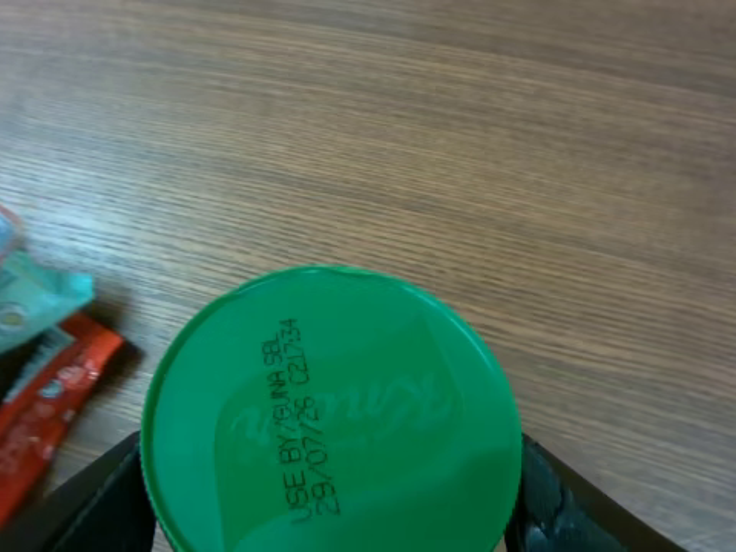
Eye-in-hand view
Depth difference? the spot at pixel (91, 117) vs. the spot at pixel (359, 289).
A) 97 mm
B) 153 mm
B)

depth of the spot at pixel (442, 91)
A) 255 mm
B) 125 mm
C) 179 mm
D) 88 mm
A)

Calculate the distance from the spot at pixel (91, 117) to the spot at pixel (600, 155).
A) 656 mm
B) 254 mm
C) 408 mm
B)

